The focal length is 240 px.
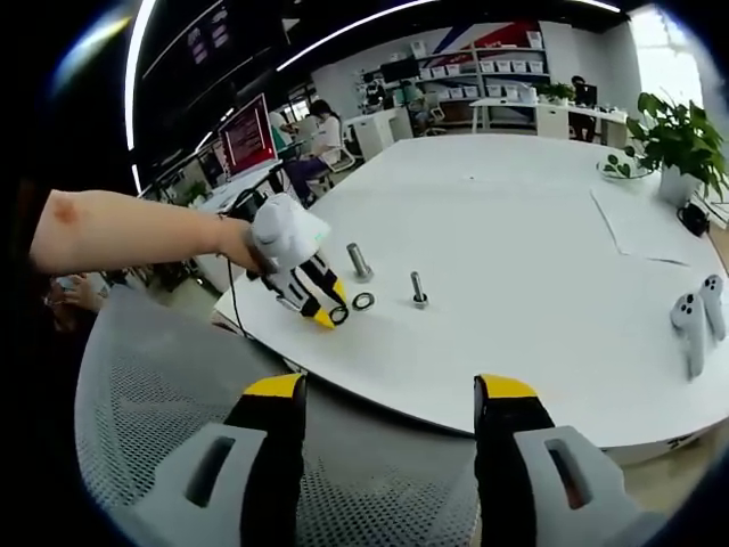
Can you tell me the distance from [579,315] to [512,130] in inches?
192.74

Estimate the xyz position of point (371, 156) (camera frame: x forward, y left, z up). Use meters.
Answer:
(3.679, 0.147, 1.929)

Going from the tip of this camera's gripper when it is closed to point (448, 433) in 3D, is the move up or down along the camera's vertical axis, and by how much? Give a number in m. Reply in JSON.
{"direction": "down", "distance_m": 0.112}

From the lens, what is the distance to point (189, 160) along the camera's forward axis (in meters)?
3.730

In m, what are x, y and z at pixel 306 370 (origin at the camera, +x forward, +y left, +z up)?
(0.309, 0.104, -0.139)

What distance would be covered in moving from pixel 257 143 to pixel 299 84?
18.991 ft

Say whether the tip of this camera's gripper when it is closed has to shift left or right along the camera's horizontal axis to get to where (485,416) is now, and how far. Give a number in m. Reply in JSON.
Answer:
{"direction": "right", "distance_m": 0.028}

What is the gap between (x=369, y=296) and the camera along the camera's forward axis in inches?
14.93

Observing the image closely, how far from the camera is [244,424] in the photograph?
61mm

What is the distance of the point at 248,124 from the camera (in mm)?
627

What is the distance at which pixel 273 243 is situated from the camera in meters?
0.212

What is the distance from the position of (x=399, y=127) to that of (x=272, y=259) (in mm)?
4473

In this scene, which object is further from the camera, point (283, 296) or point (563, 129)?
point (563, 129)

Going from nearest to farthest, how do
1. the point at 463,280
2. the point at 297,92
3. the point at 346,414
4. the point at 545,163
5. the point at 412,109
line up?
the point at 346,414 → the point at 463,280 → the point at 545,163 → the point at 412,109 → the point at 297,92

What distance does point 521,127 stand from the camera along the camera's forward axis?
3699mm

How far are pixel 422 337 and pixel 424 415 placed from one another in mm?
103

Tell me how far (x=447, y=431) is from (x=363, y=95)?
5.937m

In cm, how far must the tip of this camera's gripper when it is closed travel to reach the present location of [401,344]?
17.7

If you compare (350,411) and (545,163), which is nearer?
(350,411)

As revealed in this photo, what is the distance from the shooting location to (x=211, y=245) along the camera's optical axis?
0.237 meters

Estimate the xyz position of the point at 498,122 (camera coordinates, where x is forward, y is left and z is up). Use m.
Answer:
(3.956, -2.510, 3.208)

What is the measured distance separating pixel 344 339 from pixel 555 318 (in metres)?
0.292

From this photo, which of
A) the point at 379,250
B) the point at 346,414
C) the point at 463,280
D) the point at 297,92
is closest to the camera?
the point at 346,414

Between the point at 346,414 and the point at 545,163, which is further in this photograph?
the point at 545,163

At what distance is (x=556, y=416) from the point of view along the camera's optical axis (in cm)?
16.7

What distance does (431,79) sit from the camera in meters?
4.228

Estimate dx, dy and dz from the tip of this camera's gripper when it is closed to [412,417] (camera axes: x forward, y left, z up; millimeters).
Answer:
(97, -23, -101)
